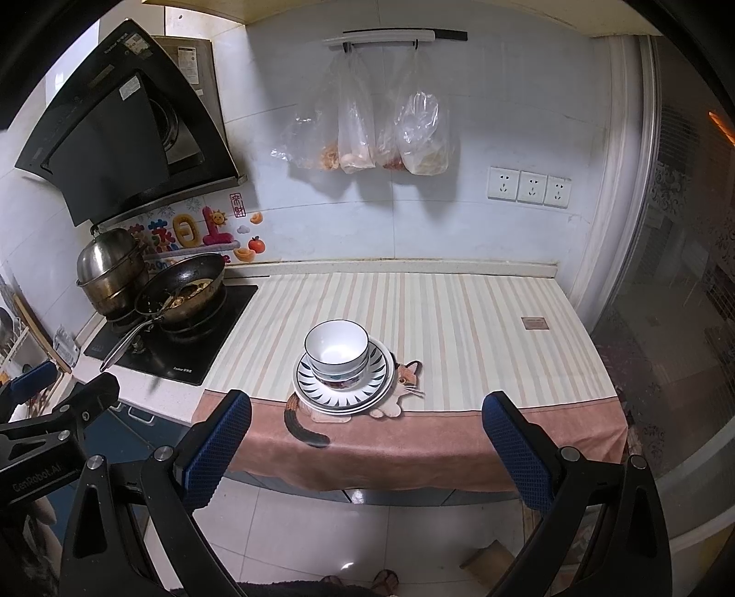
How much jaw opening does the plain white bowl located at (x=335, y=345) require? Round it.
approximately 4 in

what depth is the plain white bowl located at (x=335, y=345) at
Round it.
approximately 21 in

